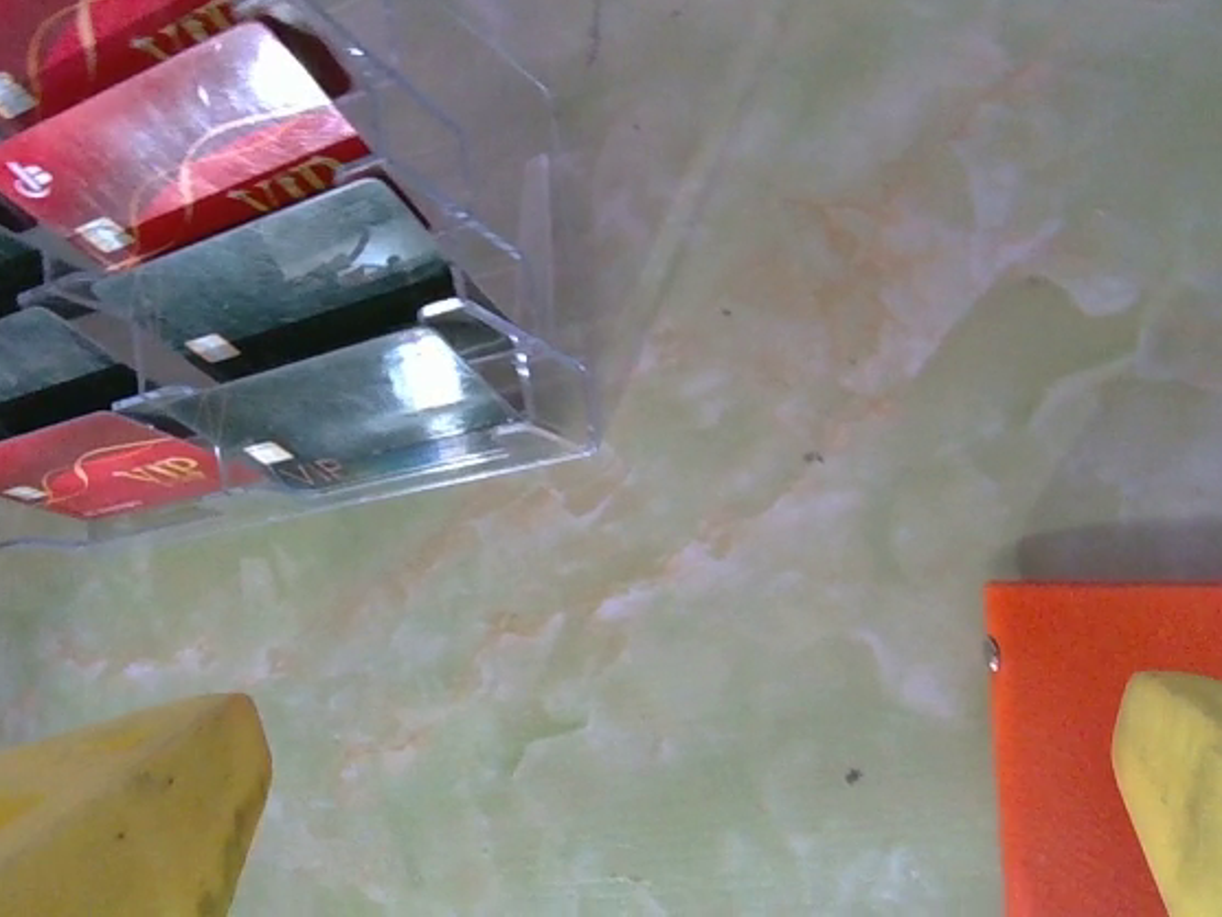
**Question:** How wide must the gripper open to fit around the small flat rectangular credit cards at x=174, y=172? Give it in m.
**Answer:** 0.038 metres, roughly.

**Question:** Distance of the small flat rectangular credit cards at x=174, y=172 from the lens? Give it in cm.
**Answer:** Roughly 18.1 centimetres from the viewpoint.

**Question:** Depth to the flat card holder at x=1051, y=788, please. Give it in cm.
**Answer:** About 16.2 centimetres from the camera.

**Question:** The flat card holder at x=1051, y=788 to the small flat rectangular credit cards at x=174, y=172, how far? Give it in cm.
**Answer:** Somewhere around 21.8 centimetres.

